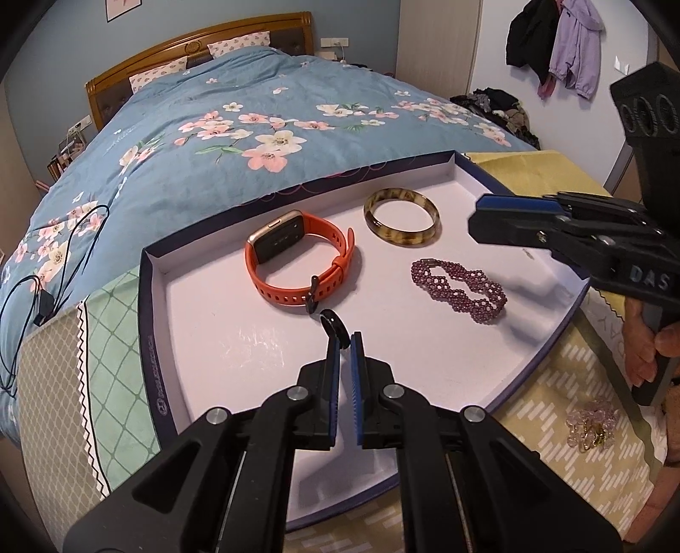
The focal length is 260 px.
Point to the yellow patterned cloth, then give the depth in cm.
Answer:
(553, 383), 12.3 cm

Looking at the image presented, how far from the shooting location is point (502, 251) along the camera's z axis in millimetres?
191

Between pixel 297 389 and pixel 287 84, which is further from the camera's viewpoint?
pixel 287 84

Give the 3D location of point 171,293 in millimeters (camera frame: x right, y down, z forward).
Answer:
(-125, 14, 162)

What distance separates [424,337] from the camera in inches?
5.78

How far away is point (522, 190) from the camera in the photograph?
0.830 ft

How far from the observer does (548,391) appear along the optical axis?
0.120 meters

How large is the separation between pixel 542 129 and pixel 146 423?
193.9cm

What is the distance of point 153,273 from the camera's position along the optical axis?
0.152 meters

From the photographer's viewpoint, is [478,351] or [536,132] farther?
[536,132]

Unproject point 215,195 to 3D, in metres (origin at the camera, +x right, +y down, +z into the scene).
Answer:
(-0.184, -0.113, 0.334)

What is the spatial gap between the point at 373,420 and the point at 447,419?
0.081 feet

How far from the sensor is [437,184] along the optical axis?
243mm

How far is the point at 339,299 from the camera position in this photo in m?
0.162

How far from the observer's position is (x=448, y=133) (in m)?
0.536

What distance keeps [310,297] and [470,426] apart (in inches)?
4.18

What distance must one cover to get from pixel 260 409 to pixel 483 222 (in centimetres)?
12.4

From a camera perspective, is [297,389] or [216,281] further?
[216,281]
